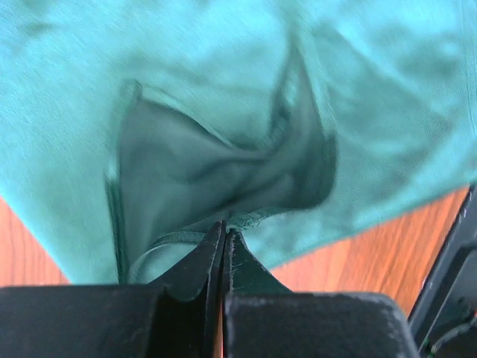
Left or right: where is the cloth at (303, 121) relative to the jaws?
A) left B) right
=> B
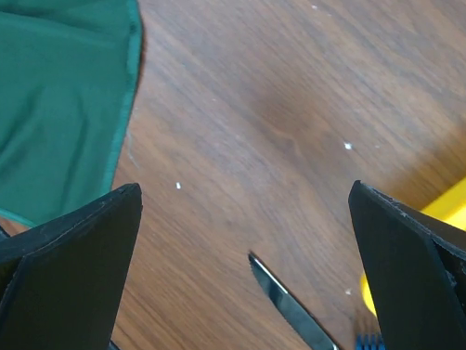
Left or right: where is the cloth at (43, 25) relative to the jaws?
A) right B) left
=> B
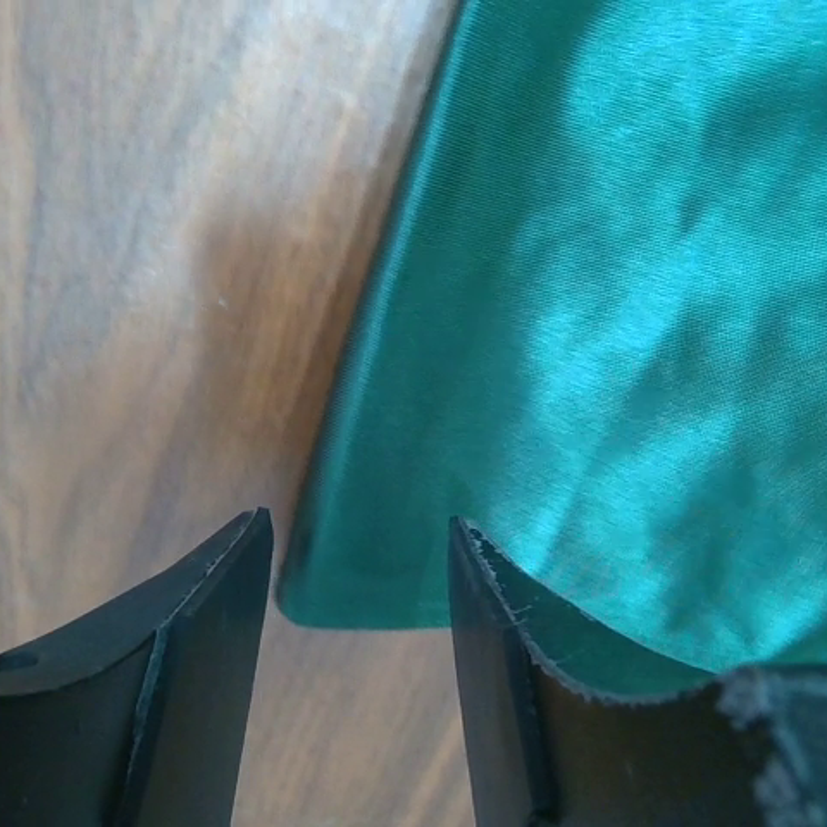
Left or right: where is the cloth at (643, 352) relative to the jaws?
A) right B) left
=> A
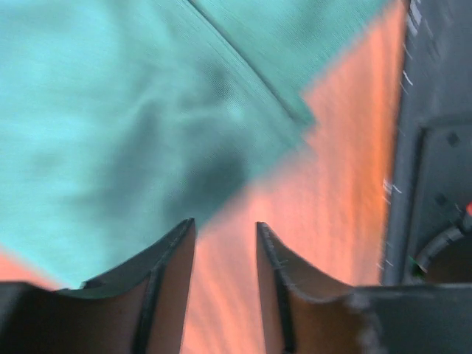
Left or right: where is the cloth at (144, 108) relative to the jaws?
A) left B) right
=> A
